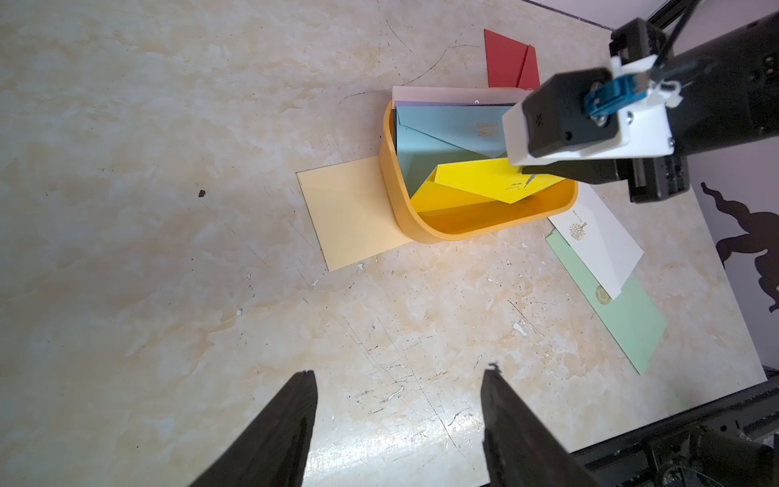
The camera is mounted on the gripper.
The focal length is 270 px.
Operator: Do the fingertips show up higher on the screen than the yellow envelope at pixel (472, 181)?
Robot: Nope.
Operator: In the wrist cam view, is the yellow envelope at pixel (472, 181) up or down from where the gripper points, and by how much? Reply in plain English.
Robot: In the tool frame, the up-or-down offset from the tool line to the yellow envelope at pixel (472, 181) is 1.5 cm up.
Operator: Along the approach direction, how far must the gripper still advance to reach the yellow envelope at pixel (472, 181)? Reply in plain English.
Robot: The remaining forward travel before the fingers are even with the yellow envelope at pixel (472, 181) is 18.2 cm.
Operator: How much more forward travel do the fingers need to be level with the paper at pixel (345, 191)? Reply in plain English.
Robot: Ignoring sideways offset, the paper at pixel (345, 191) is ahead of the fingertips along the approach axis by 24.1 cm.
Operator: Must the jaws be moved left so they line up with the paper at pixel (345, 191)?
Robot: Yep.
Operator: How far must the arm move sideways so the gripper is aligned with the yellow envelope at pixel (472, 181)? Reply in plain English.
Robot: The off-center distance of the yellow envelope at pixel (472, 181) from the gripper centerline is 7.4 cm right.
